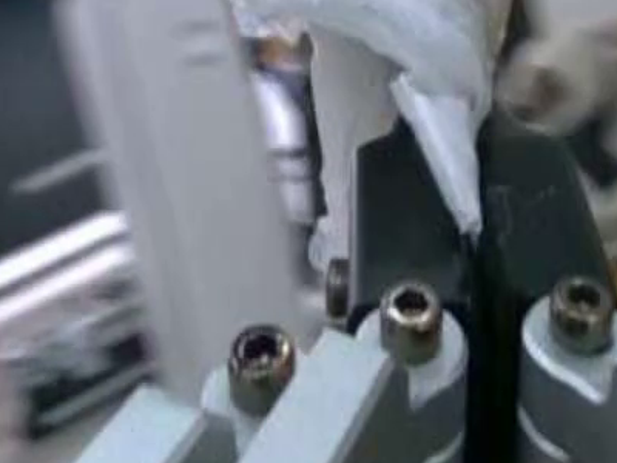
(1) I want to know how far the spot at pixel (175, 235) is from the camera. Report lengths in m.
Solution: Roughly 1.709 metres.
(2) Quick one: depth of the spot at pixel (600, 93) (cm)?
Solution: Somewhere near 82.1 centimetres.
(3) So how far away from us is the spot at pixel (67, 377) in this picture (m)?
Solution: Its depth is about 3.001 metres.
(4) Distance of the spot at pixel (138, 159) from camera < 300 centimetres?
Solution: Yes.
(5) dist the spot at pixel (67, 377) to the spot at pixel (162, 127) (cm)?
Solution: It comes to 155.1 centimetres.
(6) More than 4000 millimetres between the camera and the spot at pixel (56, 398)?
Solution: No.
